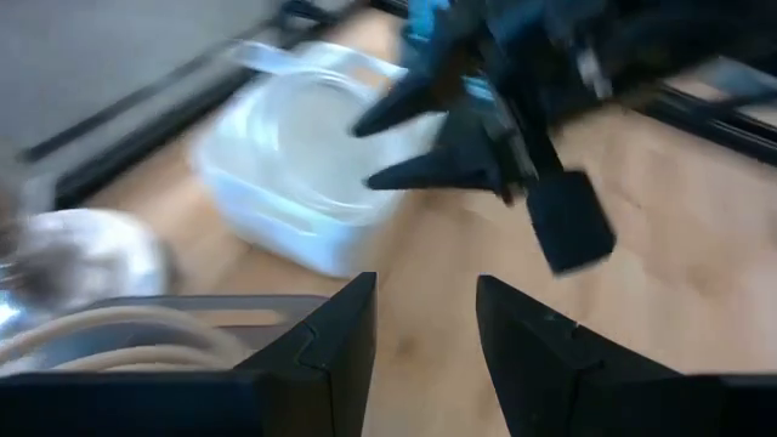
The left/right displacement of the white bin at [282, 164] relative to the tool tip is 9.6 cm to the left.
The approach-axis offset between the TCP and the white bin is 20.4 cm.
